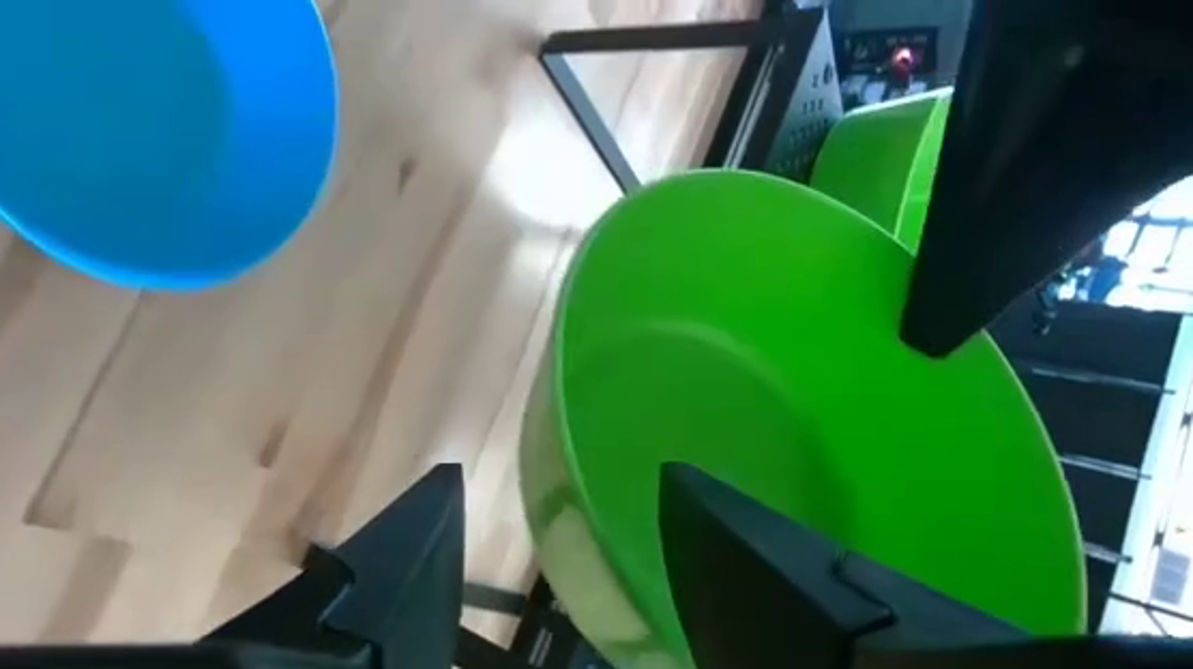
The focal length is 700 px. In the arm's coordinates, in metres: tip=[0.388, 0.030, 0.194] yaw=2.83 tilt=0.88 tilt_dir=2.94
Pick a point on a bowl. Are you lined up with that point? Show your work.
Bowl: pixel (797, 408)
Spot straight below the gripper: (577, 504)
Offset right in the image ≈ 0.100 m
Offset up in the image ≈ -0.008 m, after correcting for the viewing angle (in raw pixels, the point is above the landing spot)
Image right, in the arm's axes = (cos(yaw), sin(yaw)) = (cos(2.83), sin(2.83)) = (-0.952, 0.307)
Image up, in the arm's axes = (-sin(yaw), cos(yaw)) = (-0.307, -0.952)
Move = offset right · image right + offset up · image up = 0.100 · (-0.952, 0.307) + (-0.008) · (-0.307, -0.952) = (-0.093, 0.038) m
Goal = tip + move = (0.388, 0.030) + (-0.093, 0.038) = (0.295, 0.068) m
Distance to move = √((-0.093)² + 0.038²) = 0.100 m
Lined up (within 0.02 m)? 0.100 ≥ 0.02, so no
